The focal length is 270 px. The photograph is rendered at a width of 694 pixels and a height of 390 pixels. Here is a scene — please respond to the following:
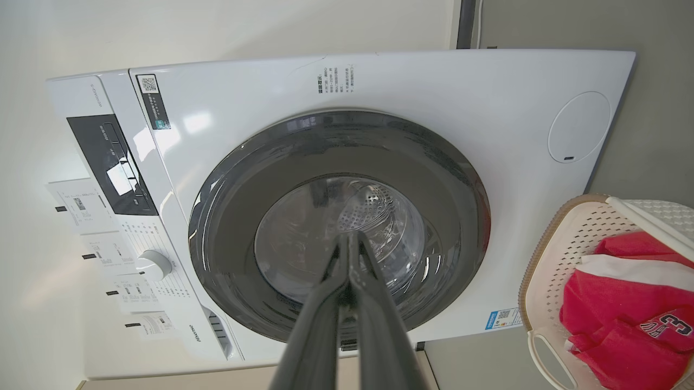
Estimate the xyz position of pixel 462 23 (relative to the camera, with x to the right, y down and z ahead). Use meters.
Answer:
(0.256, -0.373, 0.558)

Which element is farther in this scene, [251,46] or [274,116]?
[251,46]

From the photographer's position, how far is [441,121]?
368 millimetres

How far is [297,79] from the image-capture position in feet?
1.106

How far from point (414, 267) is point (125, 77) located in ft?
1.731

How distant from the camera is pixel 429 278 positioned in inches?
19.14

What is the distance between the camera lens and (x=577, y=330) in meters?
0.399

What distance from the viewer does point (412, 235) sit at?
46.5 cm

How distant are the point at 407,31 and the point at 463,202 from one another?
0.408 m

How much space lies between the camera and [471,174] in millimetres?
365

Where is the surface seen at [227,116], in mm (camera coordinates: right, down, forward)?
(-159, -106, 353)

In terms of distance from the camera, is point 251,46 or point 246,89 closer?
point 246,89

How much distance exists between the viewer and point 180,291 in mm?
505

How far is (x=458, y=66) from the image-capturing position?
33.8 centimetres

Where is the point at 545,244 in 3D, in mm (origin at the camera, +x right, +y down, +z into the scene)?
(322, 80, 413)

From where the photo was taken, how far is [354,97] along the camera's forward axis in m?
0.348

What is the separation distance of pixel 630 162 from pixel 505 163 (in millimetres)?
191

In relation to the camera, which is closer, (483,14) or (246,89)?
(246,89)

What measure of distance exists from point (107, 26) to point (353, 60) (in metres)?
0.556

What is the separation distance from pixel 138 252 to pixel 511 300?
76.0cm

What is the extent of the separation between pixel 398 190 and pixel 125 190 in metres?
0.425
